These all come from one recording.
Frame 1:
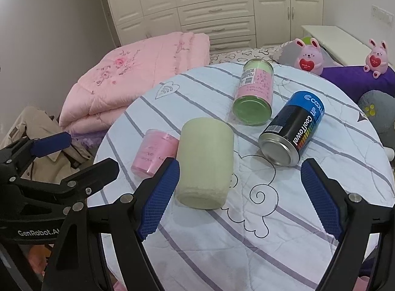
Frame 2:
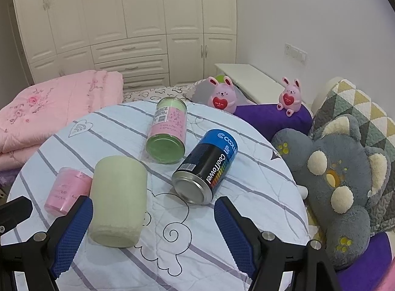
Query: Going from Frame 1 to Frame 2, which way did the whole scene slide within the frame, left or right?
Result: left
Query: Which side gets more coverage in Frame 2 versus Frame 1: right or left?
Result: right
